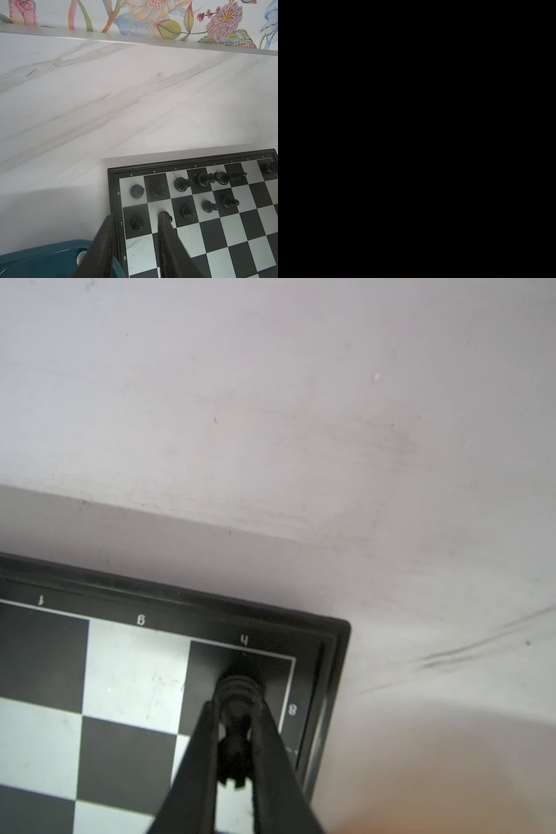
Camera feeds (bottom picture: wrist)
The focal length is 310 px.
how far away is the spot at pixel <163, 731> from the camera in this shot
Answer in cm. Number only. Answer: 11.1
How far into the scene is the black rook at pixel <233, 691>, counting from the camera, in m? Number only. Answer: 0.101
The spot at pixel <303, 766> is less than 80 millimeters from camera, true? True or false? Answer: False.
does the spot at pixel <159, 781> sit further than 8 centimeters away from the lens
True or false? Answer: True.
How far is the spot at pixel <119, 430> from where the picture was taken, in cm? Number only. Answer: 10.7
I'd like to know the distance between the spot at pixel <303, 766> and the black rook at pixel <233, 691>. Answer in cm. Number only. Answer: 4.0
